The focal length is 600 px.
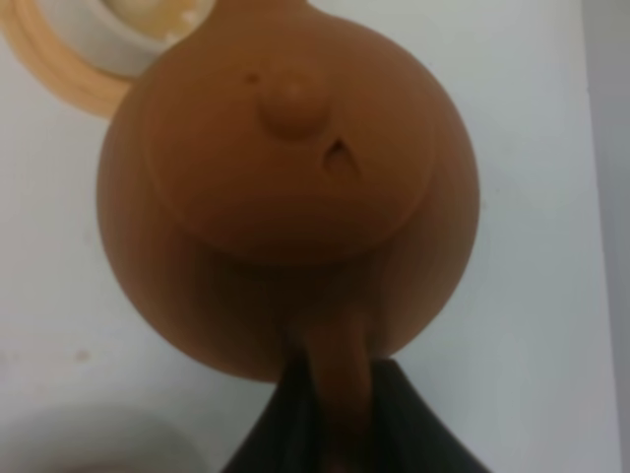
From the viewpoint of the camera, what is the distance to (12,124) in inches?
6.78

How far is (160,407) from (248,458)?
135 millimetres

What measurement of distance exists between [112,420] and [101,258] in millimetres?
51

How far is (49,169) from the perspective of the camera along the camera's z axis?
178 mm

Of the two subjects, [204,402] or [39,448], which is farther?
[204,402]

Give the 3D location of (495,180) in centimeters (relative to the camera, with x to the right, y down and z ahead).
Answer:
(9.0, -2.8, 30.3)

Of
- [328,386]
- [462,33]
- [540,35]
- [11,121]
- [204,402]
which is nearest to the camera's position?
[328,386]

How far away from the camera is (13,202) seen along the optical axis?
0.173 meters

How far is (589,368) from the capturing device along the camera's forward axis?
363 millimetres

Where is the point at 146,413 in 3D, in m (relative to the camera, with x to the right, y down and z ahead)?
(-0.056, 0.058, 0.198)

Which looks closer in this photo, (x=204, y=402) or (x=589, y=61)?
(x=204, y=402)

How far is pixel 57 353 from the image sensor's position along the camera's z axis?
0.594 feet

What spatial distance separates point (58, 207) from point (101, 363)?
0.050 m

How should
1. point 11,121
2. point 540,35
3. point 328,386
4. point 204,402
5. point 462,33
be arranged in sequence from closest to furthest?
point 328,386, point 11,121, point 204,402, point 462,33, point 540,35

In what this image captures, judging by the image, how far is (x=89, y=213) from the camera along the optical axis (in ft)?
0.608

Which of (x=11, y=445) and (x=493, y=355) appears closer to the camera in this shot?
(x=11, y=445)

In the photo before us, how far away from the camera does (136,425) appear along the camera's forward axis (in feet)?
0.643

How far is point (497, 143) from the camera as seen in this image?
304mm

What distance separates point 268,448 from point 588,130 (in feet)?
1.090

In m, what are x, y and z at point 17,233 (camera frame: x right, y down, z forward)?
(-0.086, -0.001, 0.173)

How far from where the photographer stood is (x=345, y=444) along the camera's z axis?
0.319ft

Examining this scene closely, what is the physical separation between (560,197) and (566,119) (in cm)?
4.4

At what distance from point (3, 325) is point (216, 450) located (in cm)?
8.4
